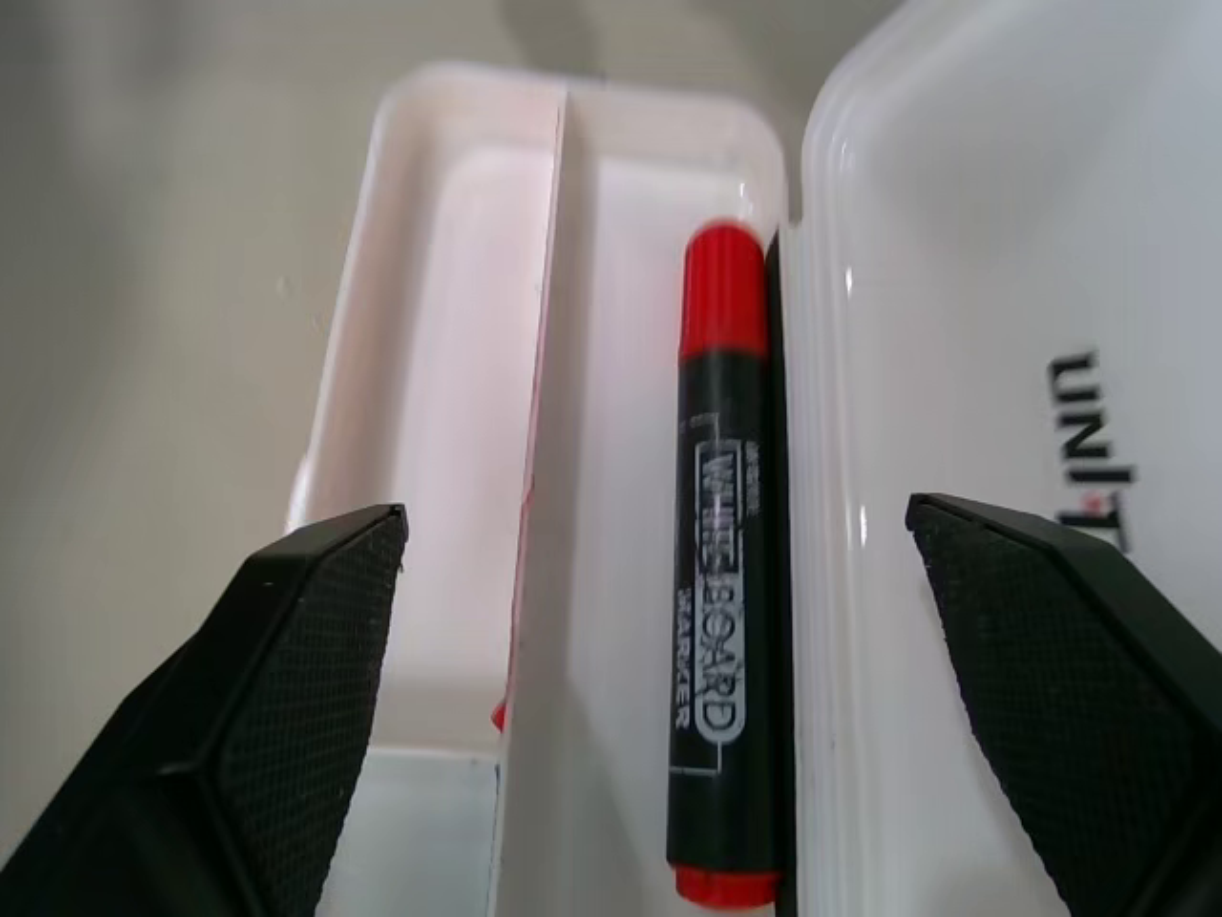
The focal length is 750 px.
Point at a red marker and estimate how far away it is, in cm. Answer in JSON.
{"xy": [728, 629], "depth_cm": 12.4}
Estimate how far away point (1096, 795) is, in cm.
6.7
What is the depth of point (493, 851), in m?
0.129
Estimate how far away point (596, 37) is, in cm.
20.3
